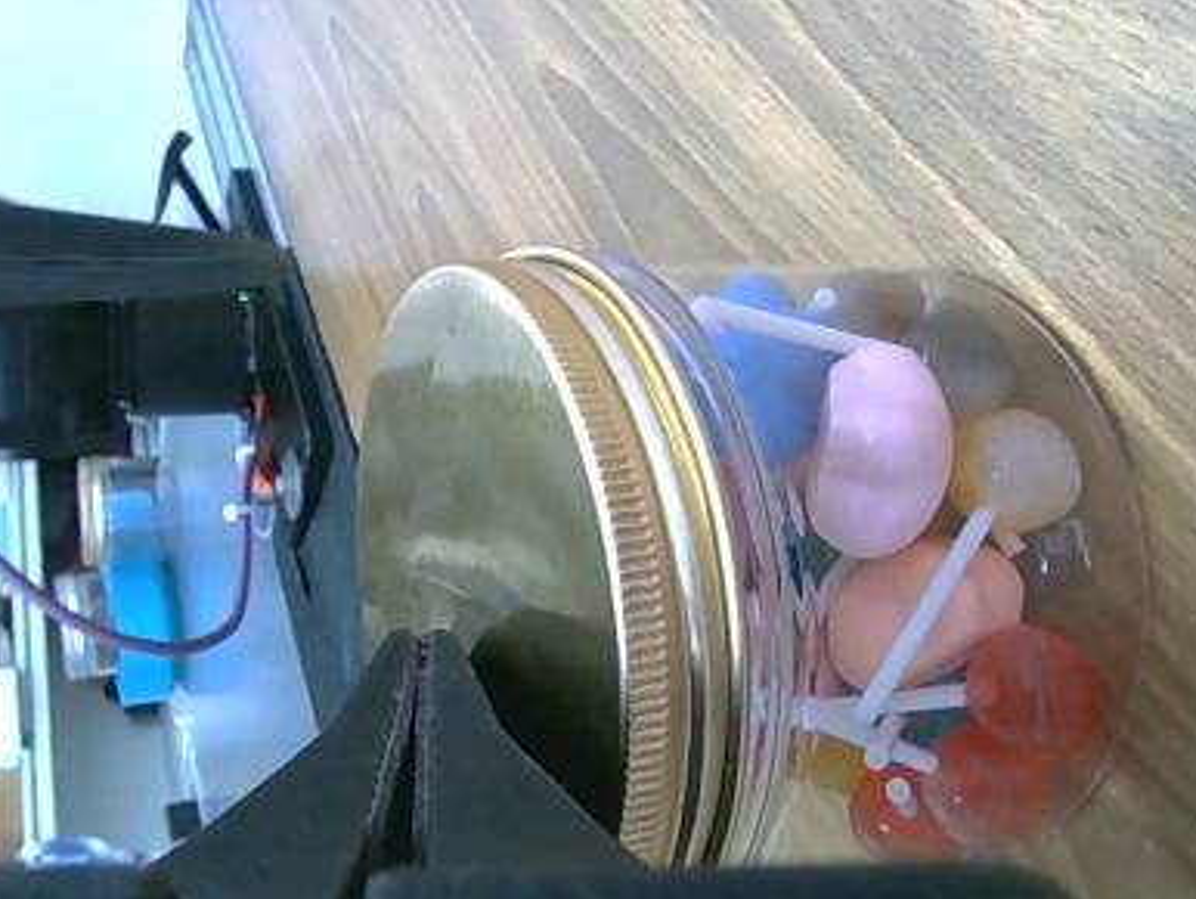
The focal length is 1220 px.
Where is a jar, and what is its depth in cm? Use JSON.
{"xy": [776, 547], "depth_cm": 11.6}
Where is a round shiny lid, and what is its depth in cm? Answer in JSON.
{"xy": [537, 525], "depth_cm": 12.3}
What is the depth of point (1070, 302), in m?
0.143
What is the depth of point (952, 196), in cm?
15.9
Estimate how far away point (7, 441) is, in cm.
48.2
